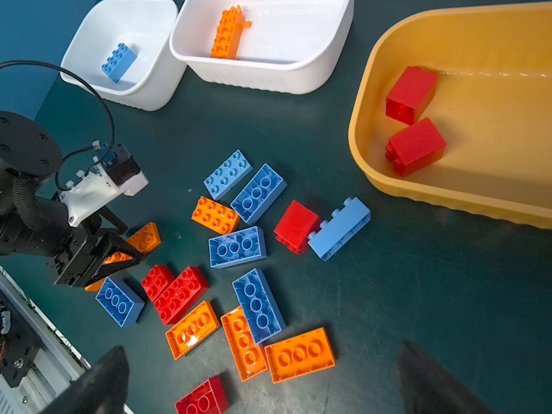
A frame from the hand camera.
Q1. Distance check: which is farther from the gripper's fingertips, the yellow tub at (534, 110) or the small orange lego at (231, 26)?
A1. The small orange lego.

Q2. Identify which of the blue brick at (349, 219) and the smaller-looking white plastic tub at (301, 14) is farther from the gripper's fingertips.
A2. The smaller-looking white plastic tub.

